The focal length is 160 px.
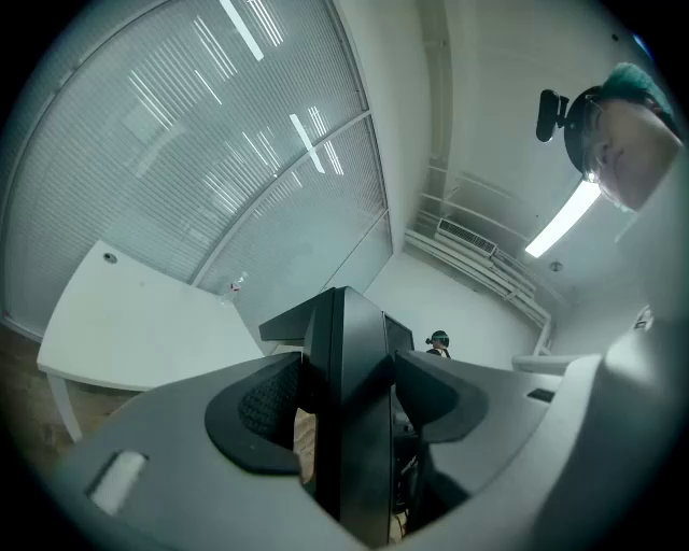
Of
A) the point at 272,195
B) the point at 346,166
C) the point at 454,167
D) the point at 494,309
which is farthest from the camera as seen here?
the point at 494,309

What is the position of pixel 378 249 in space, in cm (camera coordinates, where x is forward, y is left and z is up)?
(229.6, -46.5, 36.4)

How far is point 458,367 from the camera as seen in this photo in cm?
7.0

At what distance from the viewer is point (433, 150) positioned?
1.84 meters

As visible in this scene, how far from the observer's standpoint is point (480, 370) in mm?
61

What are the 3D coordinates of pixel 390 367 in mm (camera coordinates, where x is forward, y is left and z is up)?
(111, -33, -71)

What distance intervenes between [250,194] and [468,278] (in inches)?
132.20

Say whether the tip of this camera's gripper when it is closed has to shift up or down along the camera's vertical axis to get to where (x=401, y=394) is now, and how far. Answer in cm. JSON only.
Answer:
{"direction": "down", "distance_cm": 3.4}

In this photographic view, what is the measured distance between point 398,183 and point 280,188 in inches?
57.92

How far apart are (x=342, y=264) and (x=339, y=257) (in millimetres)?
131

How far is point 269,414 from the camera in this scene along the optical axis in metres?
0.07

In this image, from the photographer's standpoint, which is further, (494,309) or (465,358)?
(494,309)

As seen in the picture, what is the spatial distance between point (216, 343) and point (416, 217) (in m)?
3.21

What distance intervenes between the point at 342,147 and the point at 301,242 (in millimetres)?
770

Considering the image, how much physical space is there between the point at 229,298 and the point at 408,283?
2.58 metres

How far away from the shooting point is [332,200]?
1210 millimetres

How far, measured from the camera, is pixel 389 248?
258.9 cm

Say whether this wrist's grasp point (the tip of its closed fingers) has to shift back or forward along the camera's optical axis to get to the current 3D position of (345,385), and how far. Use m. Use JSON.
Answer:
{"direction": "back", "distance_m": 0.022}

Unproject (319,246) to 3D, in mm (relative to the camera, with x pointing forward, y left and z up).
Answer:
(1374, 232, 236)

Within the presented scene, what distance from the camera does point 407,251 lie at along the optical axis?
299.8 centimetres

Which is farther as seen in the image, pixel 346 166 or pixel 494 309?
pixel 494 309

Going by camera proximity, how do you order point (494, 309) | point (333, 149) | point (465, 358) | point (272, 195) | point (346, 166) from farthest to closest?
point (494, 309)
point (465, 358)
point (346, 166)
point (333, 149)
point (272, 195)

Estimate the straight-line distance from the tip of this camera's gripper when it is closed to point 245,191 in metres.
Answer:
0.95

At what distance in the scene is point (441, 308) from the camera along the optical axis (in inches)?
95.98

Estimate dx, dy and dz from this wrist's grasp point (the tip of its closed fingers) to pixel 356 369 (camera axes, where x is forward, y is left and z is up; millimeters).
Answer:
(-14, 1, -9)

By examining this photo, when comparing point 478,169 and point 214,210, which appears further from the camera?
point 478,169

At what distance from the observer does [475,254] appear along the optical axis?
2.05m
